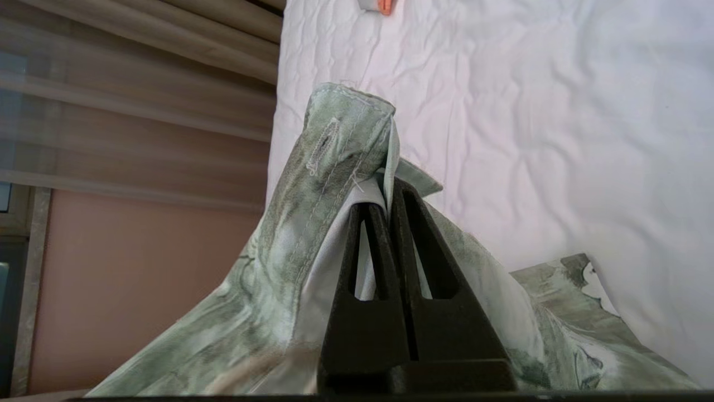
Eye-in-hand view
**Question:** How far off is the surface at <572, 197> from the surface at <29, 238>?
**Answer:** 150.3 centimetres

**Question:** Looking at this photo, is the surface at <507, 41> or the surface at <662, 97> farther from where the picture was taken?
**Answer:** The surface at <507, 41>

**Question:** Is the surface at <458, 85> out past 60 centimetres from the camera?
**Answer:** Nope

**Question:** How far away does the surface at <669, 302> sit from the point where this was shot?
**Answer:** 24.8 centimetres

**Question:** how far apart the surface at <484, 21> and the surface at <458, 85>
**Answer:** 7.5 centimetres

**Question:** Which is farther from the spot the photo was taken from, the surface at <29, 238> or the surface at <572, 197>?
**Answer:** The surface at <29, 238>

